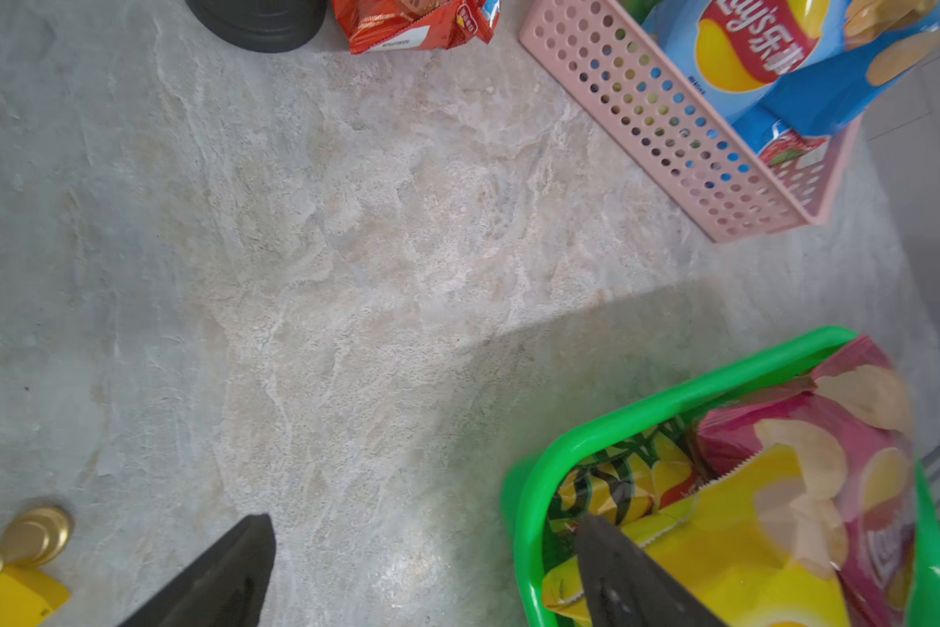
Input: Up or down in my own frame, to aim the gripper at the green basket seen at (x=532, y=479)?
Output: down
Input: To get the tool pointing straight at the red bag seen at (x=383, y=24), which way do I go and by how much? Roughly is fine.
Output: left by 3 cm, up by 15 cm
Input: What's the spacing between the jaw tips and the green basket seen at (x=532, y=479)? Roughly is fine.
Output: 13 cm
